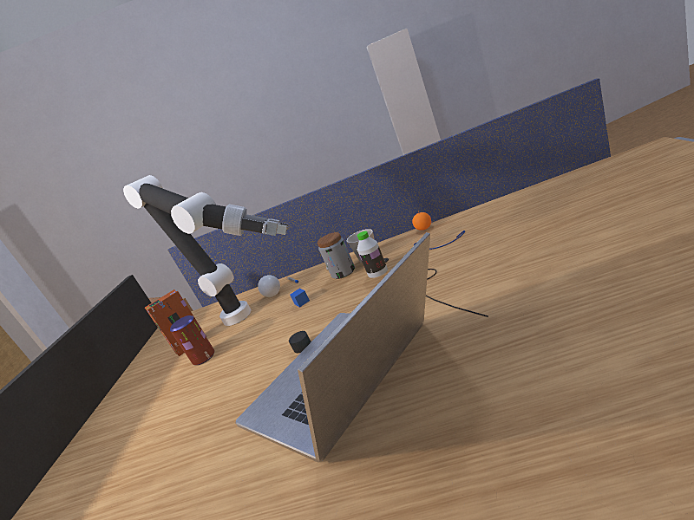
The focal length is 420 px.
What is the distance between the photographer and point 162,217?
1164 millimetres

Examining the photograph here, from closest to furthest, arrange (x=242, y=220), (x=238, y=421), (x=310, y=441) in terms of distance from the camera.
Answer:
(x=310, y=441)
(x=238, y=421)
(x=242, y=220)

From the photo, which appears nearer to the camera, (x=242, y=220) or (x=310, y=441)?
(x=310, y=441)

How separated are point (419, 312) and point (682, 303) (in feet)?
1.398

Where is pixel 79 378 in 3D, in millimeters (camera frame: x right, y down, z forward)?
(-706, 312, 1096)

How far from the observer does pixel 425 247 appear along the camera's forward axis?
74.5cm

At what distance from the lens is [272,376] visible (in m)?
0.923

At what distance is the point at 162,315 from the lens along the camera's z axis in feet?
3.815

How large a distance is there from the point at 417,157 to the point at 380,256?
0.618m

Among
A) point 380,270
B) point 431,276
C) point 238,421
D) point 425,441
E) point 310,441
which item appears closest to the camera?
point 425,441

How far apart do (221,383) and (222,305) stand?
1.027ft

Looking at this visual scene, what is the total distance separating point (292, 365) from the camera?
910mm

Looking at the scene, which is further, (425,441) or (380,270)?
(380,270)

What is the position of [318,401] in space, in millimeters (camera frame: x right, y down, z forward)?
(-39, 198, 580)

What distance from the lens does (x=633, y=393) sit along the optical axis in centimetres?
55.7

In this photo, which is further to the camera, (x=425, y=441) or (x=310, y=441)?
(x=310, y=441)

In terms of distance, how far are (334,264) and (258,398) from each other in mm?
481

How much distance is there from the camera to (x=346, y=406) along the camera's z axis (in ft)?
2.199

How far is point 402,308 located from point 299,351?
0.329 meters

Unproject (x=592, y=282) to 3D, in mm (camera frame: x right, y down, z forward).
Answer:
(465, 44, 788)

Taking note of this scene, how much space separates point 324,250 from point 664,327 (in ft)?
2.645

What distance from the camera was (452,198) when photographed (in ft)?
5.460

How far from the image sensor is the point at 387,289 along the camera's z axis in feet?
2.160
